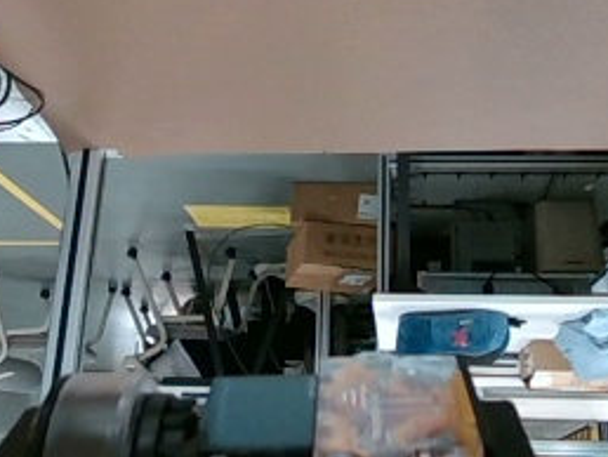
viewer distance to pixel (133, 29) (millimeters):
968
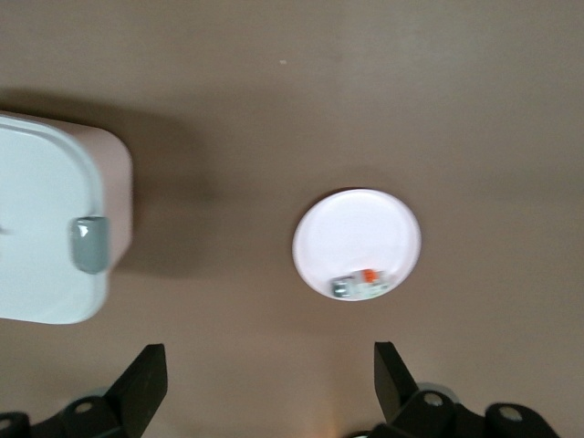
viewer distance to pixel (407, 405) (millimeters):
104
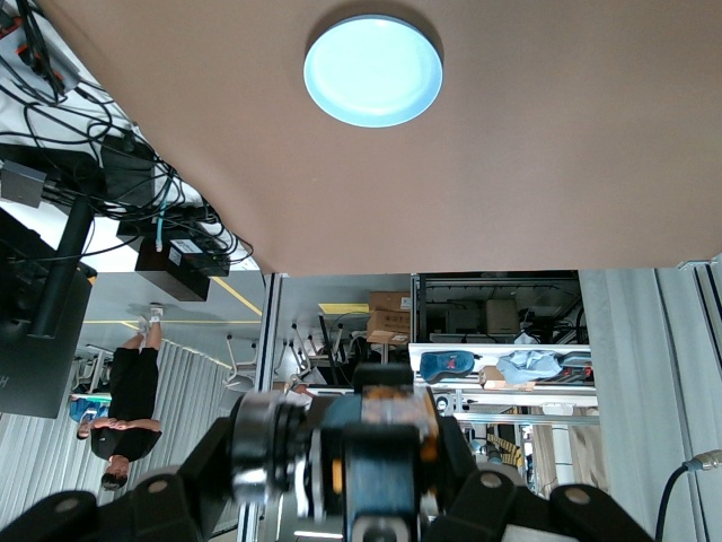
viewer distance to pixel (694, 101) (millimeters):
628
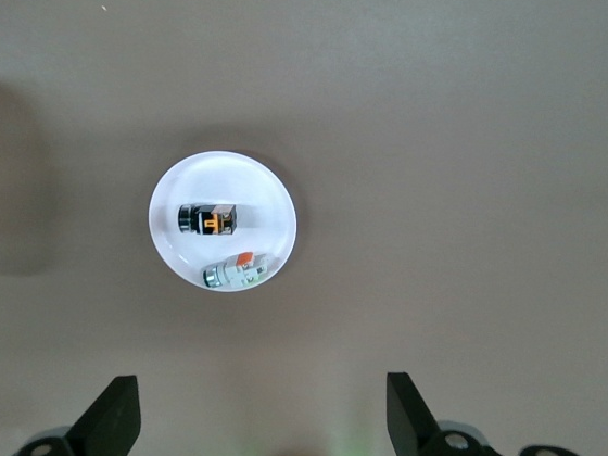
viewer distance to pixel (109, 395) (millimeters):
130
